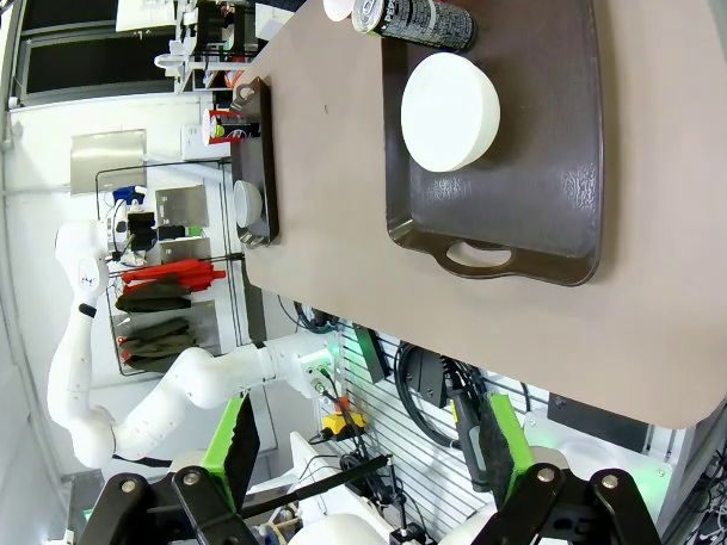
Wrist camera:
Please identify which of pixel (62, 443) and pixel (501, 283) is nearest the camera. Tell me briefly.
In the comparison between pixel (62, 443) and pixel (501, 283), the closer to the camera is pixel (501, 283).
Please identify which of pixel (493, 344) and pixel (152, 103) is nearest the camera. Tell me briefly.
In the comparison between pixel (493, 344) and pixel (152, 103), the closer to the camera is pixel (493, 344).
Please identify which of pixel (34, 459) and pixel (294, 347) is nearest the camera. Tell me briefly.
In the comparison between pixel (34, 459) and pixel (294, 347), the closer to the camera is pixel (294, 347).
